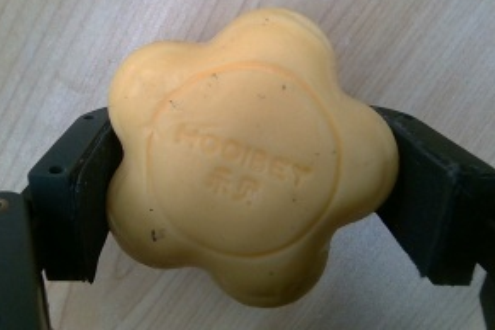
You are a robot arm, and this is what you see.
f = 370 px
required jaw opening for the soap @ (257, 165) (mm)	50
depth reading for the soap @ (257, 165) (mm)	63
